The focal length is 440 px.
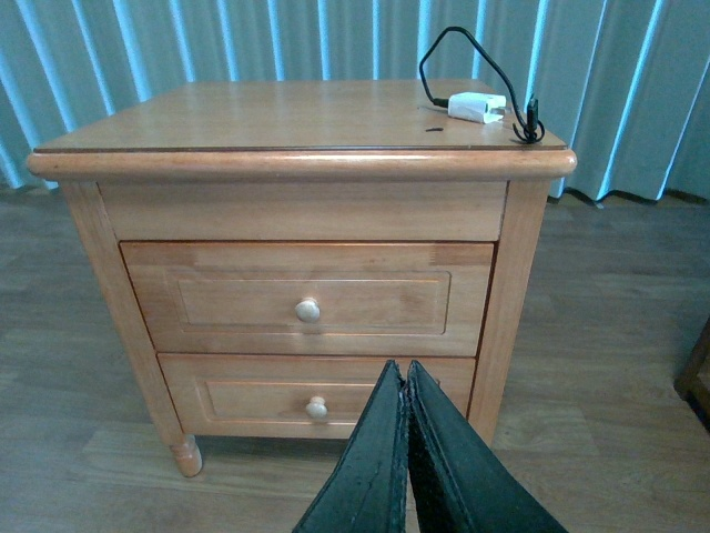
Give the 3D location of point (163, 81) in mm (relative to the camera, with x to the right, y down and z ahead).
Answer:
(-609, -604, 1390)

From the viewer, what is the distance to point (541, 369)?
0.83m

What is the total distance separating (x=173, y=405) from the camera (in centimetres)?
56.9

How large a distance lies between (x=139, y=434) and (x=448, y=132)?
676 millimetres

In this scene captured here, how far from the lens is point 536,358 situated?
2.826 feet

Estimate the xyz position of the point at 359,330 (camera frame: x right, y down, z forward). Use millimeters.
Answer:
(5, 64, 485)

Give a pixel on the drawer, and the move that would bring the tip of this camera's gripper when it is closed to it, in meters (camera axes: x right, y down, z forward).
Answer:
[223, 301], offset (-0.149, 0.009, 0.371)

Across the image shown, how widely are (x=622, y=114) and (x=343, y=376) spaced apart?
129.3 cm

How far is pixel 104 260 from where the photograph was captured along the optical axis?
44.4 cm

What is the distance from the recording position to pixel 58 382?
32.71 inches

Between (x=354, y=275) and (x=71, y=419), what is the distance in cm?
63.1

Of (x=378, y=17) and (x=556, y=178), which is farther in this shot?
(x=378, y=17)

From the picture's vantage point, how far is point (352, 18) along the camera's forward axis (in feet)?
4.13

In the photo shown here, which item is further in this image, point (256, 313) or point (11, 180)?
point (11, 180)

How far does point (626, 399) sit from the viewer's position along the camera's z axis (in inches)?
30.32

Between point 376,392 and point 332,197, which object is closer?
point 376,392

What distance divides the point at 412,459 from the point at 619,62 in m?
1.55

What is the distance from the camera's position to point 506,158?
367 millimetres

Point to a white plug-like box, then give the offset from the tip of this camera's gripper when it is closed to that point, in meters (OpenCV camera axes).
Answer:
(477, 108), offset (0.113, -0.184, 0.334)
